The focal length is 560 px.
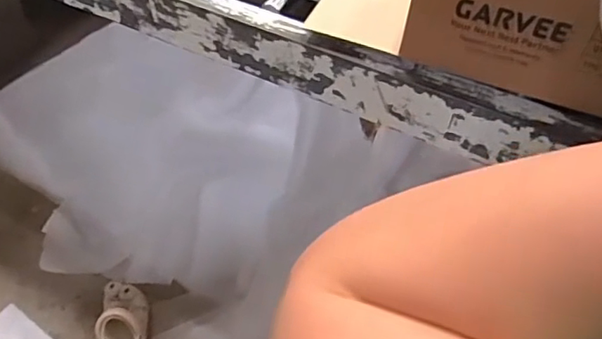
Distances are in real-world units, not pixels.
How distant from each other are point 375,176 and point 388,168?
0.134 ft

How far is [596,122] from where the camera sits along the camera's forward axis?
28.70 inches

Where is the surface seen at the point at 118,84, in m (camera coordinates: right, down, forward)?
(-0.501, -0.233, 1.509)

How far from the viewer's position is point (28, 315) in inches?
53.92

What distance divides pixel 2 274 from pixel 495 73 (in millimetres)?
1310

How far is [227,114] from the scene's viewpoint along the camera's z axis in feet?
4.852

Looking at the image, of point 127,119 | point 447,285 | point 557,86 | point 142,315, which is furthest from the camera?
point 127,119

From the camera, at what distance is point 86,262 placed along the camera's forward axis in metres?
1.394

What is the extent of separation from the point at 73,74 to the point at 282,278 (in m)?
0.838

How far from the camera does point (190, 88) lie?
58.59 inches

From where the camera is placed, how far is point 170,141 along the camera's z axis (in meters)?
1.506

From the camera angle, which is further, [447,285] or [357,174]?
[357,174]

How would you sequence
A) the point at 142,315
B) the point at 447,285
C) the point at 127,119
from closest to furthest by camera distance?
1. the point at 447,285
2. the point at 142,315
3. the point at 127,119

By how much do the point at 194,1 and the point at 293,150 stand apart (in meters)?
0.612

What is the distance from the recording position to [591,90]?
0.708 m

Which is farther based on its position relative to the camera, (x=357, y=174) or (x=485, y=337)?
(x=357, y=174)

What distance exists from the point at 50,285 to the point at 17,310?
98 mm

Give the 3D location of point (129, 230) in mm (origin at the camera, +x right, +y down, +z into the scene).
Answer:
(-459, 162, 1465)

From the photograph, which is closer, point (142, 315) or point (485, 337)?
point (485, 337)

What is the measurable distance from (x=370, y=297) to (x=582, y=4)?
0.593 meters

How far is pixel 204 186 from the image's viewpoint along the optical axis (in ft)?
4.886

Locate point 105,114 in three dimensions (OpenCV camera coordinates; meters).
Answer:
(-0.537, -0.151, 1.511)

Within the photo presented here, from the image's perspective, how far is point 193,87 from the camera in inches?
58.56
